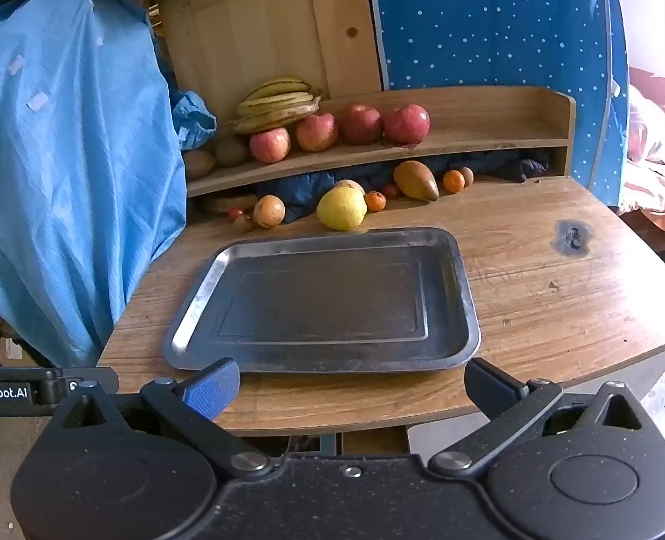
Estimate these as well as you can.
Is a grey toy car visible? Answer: no
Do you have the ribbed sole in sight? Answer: no
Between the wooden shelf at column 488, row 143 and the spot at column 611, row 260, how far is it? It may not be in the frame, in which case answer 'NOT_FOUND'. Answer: approximately 25.9 cm
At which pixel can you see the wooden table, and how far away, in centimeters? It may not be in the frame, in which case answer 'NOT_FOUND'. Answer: column 558, row 292, 30.3 cm
